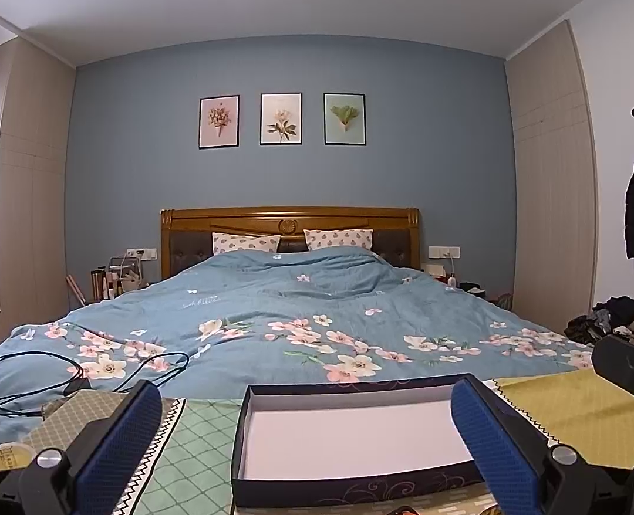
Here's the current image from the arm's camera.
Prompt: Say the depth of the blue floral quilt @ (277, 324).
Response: Roughly 0.95 m.

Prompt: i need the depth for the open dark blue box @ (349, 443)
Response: Roughly 0.35 m.

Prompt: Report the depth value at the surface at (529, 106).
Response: Roughly 2.24 m.

